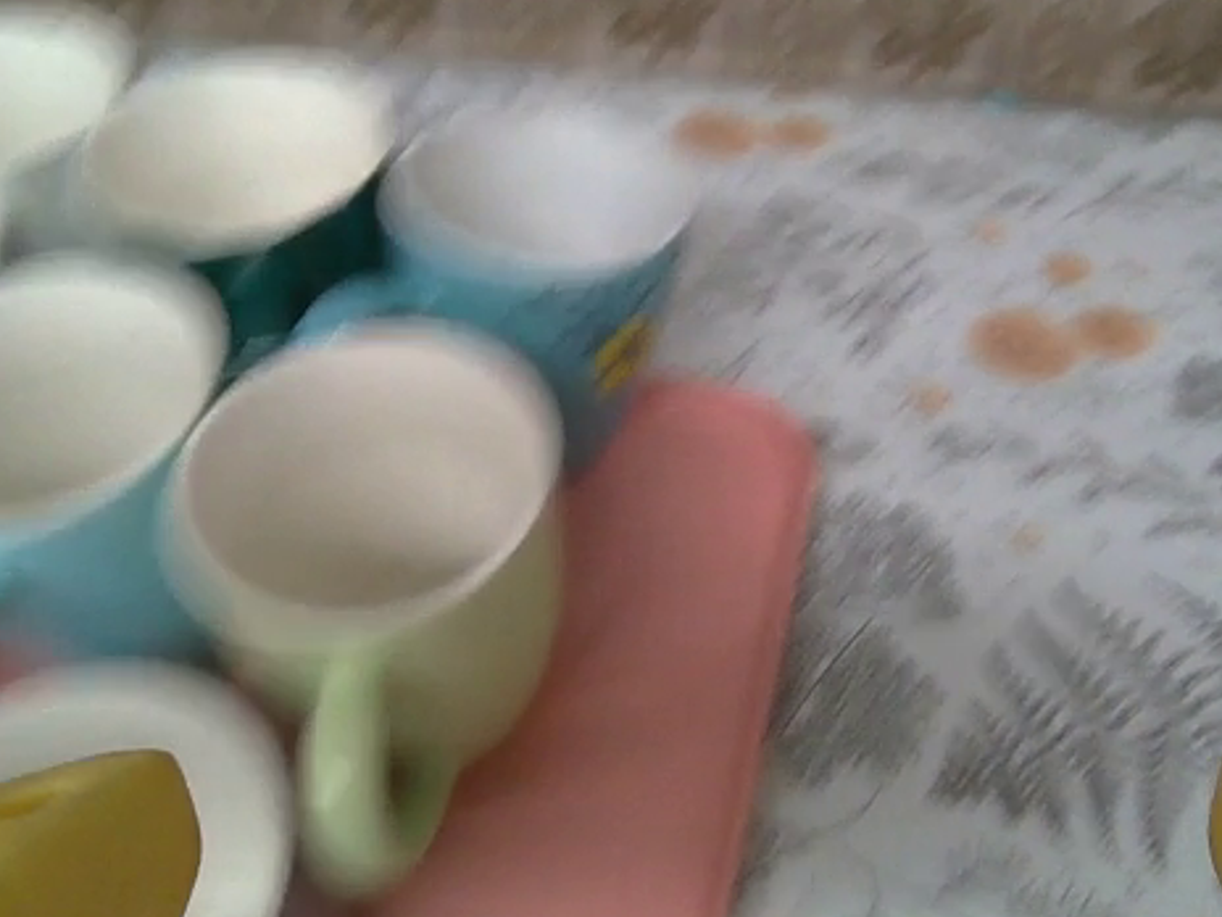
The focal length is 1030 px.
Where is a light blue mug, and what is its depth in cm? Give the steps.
Position in the image: (14, 430)
Edges: (21, 265), (58, 655)
Apparent span = sqrt((58 - 21)^2 + (655 - 265)^2) = 392 px
Actual span ≈ 9.7 cm
Distance from the camera = focal length * actual span / apparent span = 1030 * 9.7 / 392 = 25.5 cm
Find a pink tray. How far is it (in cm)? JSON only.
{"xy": [570, 891], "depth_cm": 26.2}
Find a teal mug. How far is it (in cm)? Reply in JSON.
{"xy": [230, 167], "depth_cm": 30.2}
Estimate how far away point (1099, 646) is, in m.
0.32
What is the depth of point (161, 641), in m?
0.26
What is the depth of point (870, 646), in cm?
31.7
